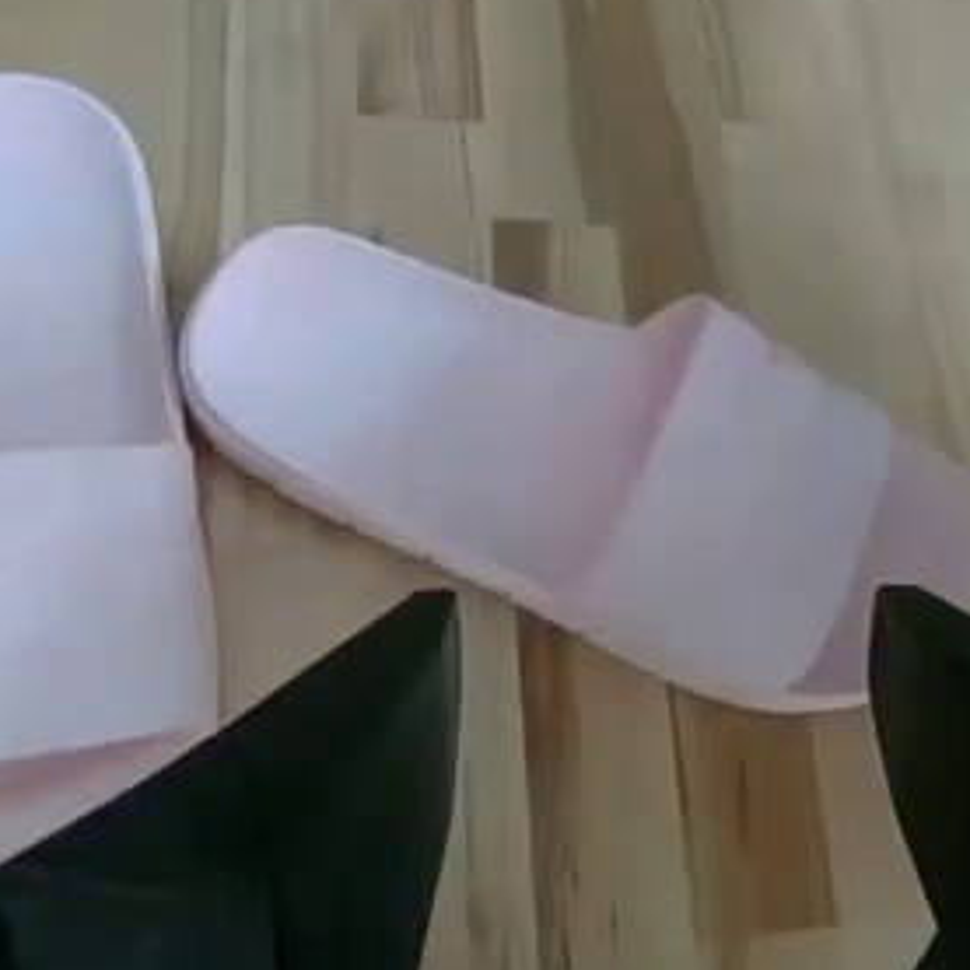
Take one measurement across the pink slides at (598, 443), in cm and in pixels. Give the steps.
Physical span ≈ 9.7 cm
Edge pixels: (520, 605), (666, 306)
Span in the image = √((666 - 520)² + (605 - 306)²) = 333 px
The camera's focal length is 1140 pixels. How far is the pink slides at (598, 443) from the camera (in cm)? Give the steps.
Distance = focal length × physical span / span in the image = 1140 × 9.7 / 333 = 33.2 cm
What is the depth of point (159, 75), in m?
0.378
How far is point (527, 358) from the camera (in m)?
0.336
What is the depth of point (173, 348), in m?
0.341
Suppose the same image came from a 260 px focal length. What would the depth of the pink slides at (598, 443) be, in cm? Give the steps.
Distance = focal length × physical span / span in the image = 260 × 9.7 / 333 = 7.6 cm
